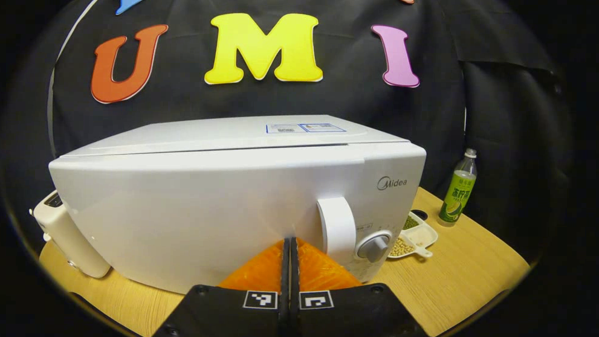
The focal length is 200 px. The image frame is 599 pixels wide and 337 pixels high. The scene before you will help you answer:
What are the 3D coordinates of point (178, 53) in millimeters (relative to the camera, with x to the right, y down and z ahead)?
(-343, -366, 374)

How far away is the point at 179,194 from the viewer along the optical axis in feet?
0.36

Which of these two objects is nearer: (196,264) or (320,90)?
(196,264)

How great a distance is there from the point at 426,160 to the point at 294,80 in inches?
22.17

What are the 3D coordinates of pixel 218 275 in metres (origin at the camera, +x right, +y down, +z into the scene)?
(-0.078, 0.121, 0.150)

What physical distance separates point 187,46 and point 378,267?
2.304 feet

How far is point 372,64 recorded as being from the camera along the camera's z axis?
507 millimetres

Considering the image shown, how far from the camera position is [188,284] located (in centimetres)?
15.4

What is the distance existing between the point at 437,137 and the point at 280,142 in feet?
2.29

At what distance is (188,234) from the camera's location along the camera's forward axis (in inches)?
4.92

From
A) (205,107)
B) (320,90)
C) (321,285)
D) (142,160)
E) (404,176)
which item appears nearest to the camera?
(321,285)

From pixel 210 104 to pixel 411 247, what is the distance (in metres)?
0.60

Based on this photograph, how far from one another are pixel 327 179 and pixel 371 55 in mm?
603

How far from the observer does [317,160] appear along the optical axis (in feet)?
0.40

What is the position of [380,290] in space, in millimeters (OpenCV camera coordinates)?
(37, 63, 66)

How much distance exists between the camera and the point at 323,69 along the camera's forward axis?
1.643 ft

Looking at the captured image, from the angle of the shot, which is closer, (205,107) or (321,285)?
(321,285)

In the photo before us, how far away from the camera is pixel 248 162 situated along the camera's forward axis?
0.11m

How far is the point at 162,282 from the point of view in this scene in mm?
152

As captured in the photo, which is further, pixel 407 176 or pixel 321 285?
pixel 407 176

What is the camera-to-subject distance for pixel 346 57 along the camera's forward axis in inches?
19.53

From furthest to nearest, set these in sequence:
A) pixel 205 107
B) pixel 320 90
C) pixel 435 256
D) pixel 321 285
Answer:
pixel 320 90
pixel 205 107
pixel 435 256
pixel 321 285

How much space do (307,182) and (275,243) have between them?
6.4 centimetres
